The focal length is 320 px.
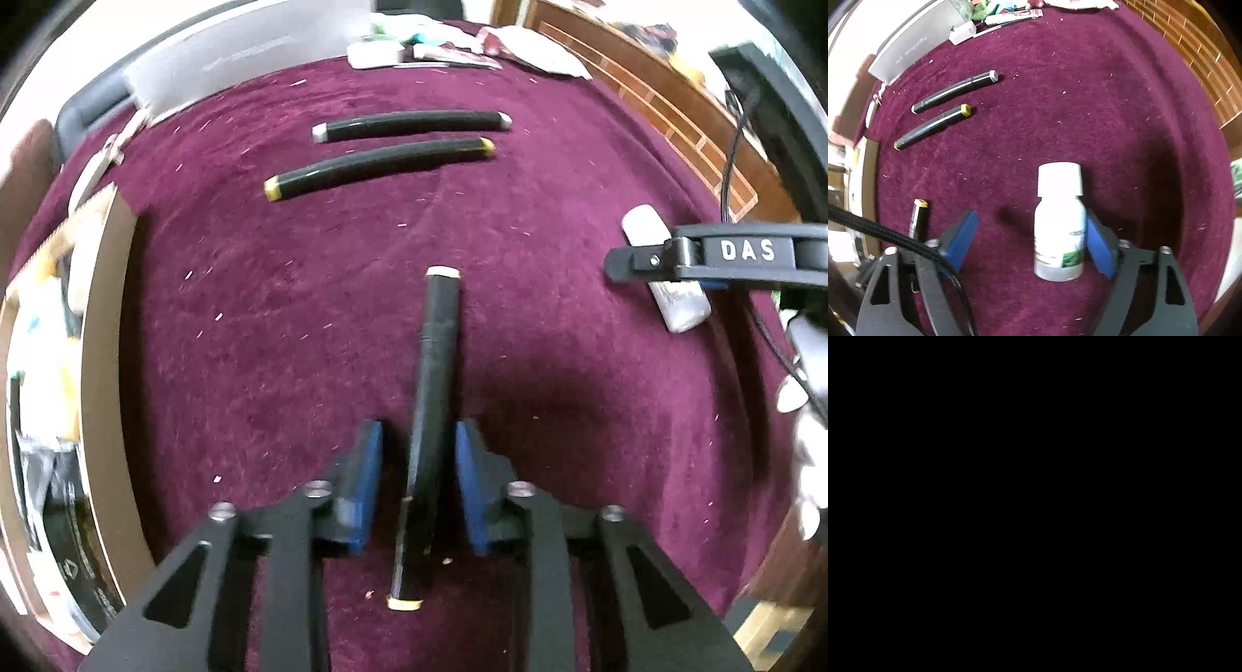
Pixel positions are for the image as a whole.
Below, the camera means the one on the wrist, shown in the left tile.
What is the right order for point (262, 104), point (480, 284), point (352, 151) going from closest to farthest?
point (480, 284)
point (352, 151)
point (262, 104)

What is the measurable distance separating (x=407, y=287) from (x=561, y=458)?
10.9 cm

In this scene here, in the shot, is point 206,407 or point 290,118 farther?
point 290,118

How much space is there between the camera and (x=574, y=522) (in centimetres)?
6.6

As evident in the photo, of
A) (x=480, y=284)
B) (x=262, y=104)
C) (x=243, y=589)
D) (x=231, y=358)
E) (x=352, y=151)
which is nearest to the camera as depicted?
(x=243, y=589)

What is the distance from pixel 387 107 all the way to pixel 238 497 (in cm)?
28.4

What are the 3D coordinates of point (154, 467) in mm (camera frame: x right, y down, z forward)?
(-131, 59, 111)

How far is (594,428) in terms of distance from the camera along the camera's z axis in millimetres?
133

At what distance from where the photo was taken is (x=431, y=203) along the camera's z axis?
0.553 feet

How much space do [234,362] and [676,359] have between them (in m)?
0.247

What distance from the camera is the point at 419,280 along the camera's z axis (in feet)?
0.497

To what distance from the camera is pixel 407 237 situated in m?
0.160

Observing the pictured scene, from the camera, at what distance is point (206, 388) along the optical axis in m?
0.127

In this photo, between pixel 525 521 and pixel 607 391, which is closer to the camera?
pixel 525 521

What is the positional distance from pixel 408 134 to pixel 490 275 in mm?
130

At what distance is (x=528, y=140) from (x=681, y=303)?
167mm

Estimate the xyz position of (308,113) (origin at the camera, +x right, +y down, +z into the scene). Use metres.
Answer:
(-0.089, -0.196, 0.199)

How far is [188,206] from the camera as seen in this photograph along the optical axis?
0.162m

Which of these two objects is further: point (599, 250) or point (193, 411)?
point (599, 250)

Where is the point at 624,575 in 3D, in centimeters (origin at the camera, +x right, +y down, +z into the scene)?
(4.4, 4.7, 4.2)

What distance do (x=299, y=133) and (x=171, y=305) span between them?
6.15 inches

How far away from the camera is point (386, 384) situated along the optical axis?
13.4 centimetres

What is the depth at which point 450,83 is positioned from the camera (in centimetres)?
22.9
